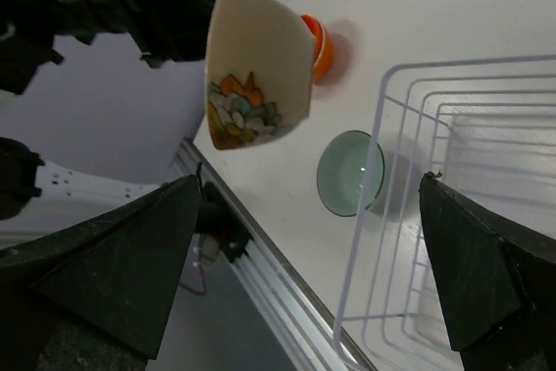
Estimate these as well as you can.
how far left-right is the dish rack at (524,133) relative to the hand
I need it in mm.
222 right

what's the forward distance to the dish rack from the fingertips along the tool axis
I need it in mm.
187

